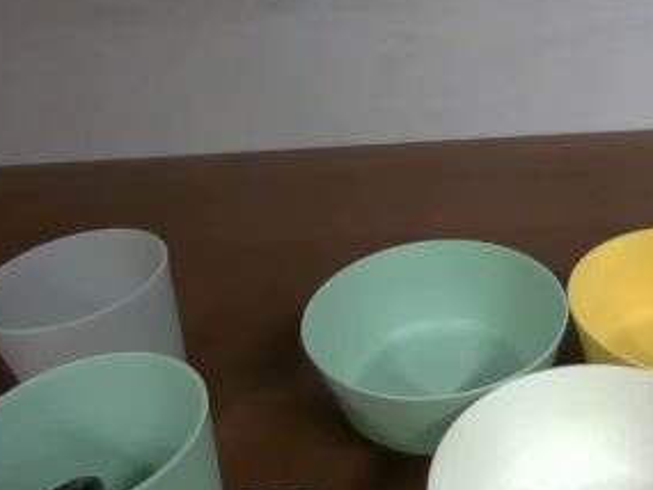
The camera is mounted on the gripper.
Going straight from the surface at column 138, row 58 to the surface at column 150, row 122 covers 2 inches.
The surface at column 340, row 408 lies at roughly 14 inches from the camera.
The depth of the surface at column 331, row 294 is 14 inches.
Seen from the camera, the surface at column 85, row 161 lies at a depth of 27 inches.
